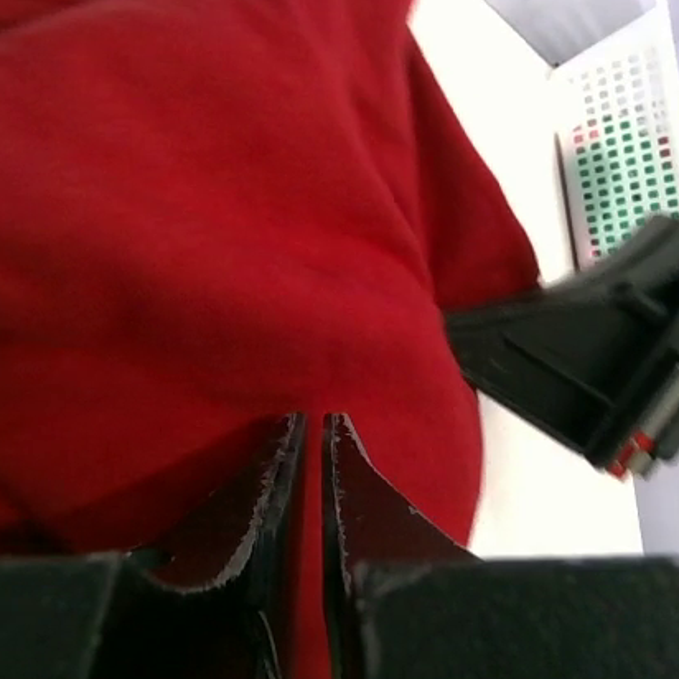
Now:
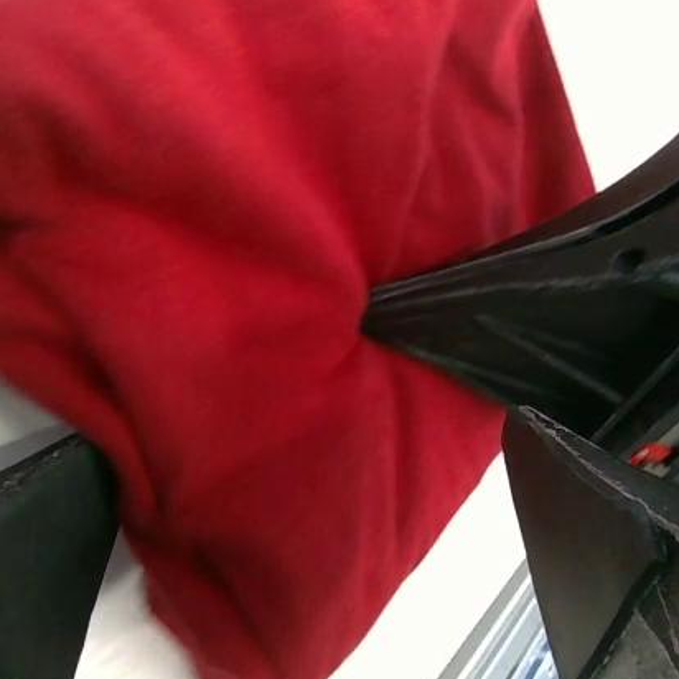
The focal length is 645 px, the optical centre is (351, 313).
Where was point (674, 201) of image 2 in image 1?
moved
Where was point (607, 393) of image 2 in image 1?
moved
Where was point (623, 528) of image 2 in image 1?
on the gripper
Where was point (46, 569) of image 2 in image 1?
on the gripper
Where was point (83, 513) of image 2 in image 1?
on the gripper
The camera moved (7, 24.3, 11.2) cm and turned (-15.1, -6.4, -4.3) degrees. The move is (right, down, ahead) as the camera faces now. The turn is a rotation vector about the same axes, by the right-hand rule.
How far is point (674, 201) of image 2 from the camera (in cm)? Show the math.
In image 1: it moved, so can't triangulate
Estimated depth ~ 15.9 cm
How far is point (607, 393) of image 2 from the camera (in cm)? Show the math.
In image 1: it moved, so can't triangulate
Estimated depth ~ 18.4 cm
